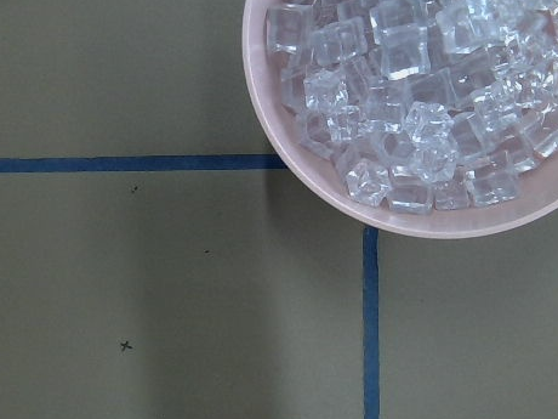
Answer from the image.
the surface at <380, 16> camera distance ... 31.2 centimeters
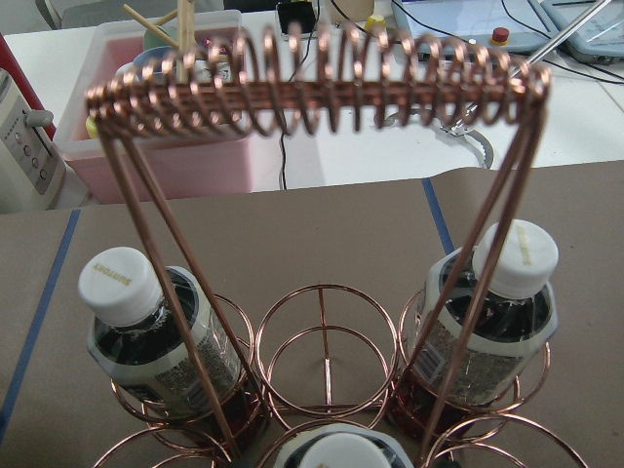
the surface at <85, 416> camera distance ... 36.6 centimeters
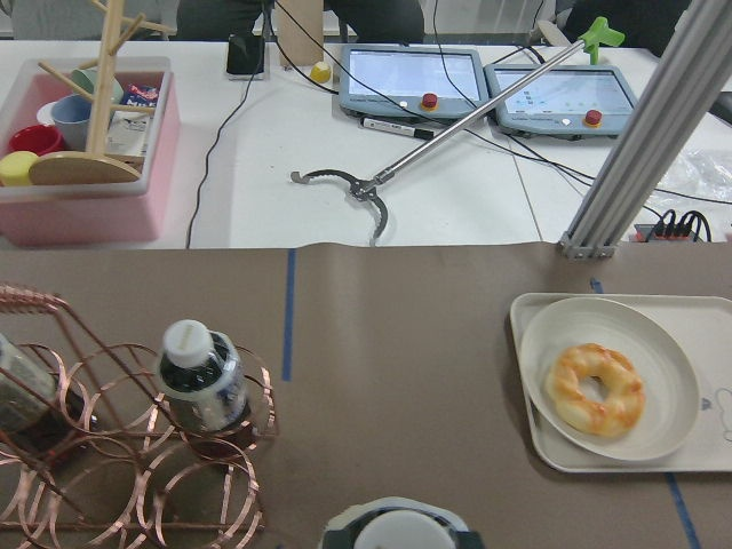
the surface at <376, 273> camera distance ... 68.3 centimeters
